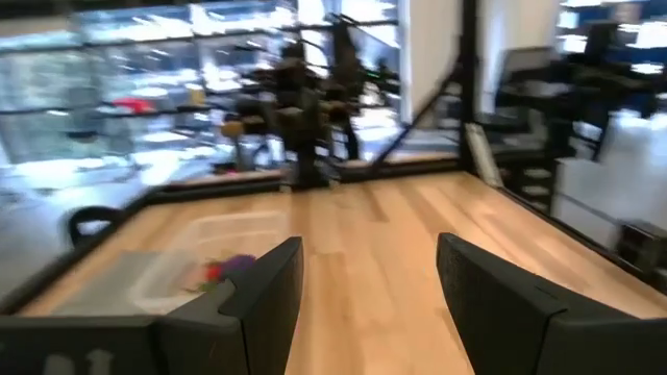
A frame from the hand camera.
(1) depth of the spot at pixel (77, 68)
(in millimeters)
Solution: 3914
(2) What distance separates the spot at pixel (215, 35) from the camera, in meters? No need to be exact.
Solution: 3.95
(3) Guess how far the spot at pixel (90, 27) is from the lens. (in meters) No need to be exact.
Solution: 3.85
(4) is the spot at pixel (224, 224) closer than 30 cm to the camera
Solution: no
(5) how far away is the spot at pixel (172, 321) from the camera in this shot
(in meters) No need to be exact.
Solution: 0.04
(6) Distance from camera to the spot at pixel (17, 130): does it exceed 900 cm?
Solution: no
